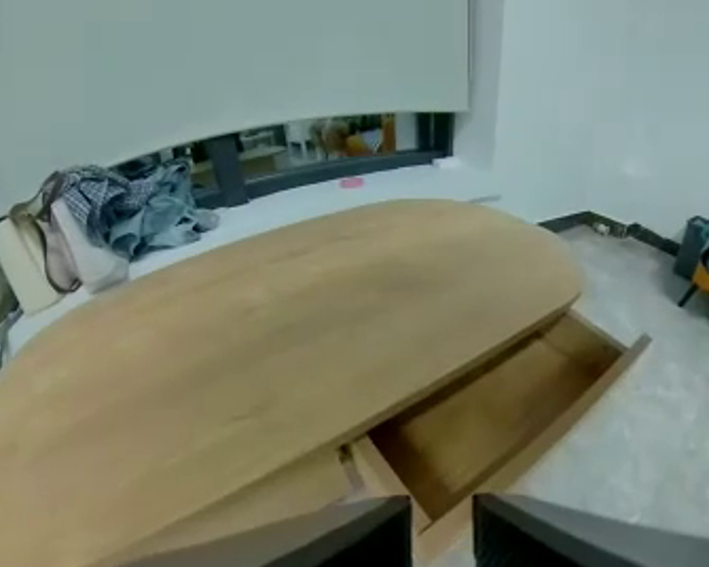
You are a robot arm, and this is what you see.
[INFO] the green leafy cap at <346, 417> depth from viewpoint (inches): Green leafy cap not found.
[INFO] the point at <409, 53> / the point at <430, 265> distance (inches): 38.3
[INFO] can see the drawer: Yes.
